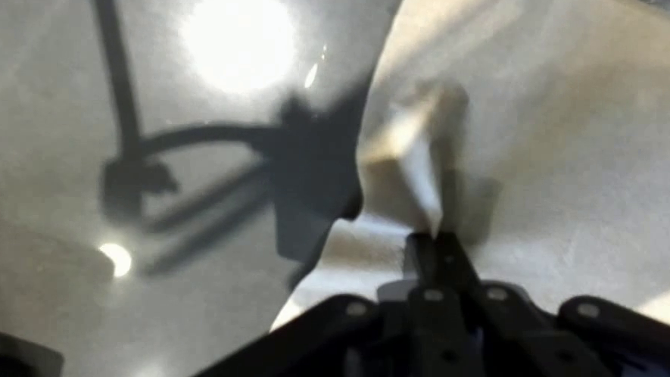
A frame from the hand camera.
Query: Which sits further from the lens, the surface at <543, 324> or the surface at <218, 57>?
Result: the surface at <218, 57>
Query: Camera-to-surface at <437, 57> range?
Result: 0.149 meters
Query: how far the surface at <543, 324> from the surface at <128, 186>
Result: 0.120 meters
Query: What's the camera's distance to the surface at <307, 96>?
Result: 0.155 meters
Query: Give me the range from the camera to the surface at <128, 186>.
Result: 0.165 meters
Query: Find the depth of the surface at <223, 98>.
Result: 0.155 meters
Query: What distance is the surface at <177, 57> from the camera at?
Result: 0.152 meters
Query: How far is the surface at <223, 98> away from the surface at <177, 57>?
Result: 0.016 meters
